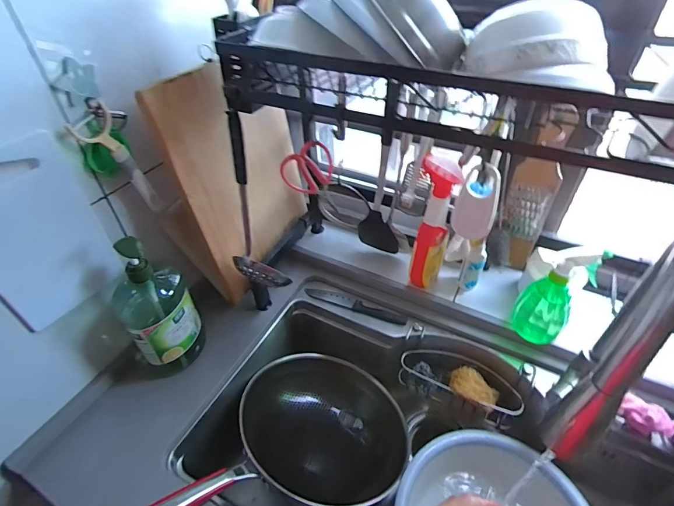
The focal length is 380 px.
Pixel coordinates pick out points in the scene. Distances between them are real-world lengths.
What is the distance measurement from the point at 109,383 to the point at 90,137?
0.44m

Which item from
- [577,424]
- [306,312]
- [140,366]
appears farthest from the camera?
[306,312]

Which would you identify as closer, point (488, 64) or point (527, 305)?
point (488, 64)

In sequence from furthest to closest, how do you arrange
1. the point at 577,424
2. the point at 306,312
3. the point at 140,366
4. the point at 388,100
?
the point at 306,312 → the point at 140,366 → the point at 388,100 → the point at 577,424

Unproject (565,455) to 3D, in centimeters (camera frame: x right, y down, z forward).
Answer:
(23.6, 21.0, 39.8)

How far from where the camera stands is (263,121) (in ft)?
2.41

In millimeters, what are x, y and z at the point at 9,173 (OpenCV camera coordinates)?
(-403, -98, 473)

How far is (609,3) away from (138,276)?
766 millimetres

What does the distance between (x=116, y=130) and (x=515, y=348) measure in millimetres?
777

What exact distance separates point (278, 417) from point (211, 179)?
0.51m

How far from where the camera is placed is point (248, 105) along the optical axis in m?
0.59

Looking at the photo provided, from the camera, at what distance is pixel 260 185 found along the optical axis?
0.78 metres

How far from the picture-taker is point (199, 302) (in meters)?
0.84

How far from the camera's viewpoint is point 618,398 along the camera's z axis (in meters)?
0.35

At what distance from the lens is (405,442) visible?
78.1 cm

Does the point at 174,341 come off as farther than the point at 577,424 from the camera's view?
Yes

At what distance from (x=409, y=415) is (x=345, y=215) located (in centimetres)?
48.4

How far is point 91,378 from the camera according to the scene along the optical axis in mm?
684

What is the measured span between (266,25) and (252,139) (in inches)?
10.06

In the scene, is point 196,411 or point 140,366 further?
point 140,366

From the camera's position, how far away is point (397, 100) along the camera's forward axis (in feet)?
2.19

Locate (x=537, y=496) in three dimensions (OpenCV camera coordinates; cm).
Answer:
(44.6, 54.0, 85.4)

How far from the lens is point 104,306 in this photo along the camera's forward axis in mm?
644
